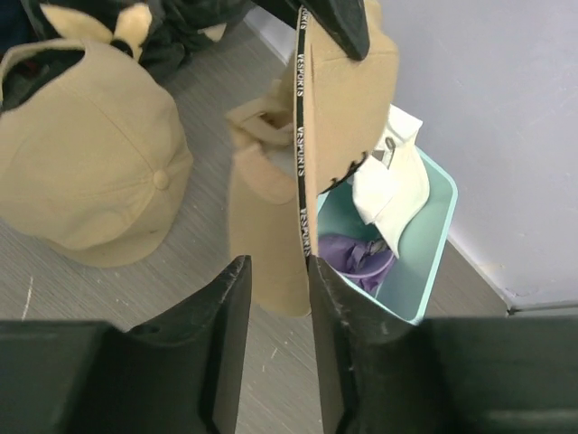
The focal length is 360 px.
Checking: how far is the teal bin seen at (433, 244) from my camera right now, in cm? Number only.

55.0

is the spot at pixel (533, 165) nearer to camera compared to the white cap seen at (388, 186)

No.

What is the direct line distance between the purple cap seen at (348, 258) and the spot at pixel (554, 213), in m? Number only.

0.385

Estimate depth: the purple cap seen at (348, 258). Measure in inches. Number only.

22.4

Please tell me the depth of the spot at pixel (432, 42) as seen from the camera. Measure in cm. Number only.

55.3

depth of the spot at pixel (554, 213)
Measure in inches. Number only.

24.4

